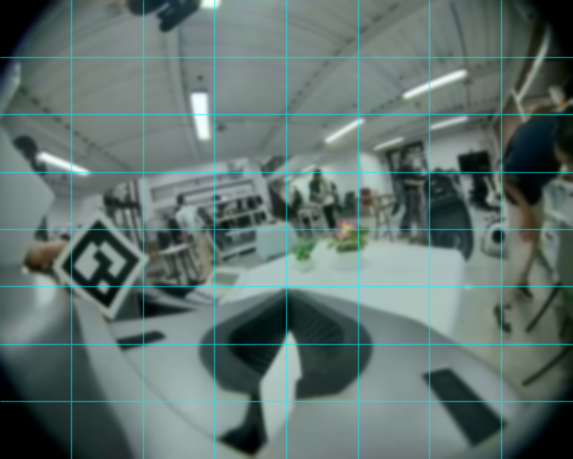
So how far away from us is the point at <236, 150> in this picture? 3.74m
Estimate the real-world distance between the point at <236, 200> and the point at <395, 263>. 3.58m
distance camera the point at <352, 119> 2.95m
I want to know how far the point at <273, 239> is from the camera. 2.50m
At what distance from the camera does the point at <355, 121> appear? 2.40m
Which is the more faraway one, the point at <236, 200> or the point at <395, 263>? The point at <236, 200>
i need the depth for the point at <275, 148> 4.15m
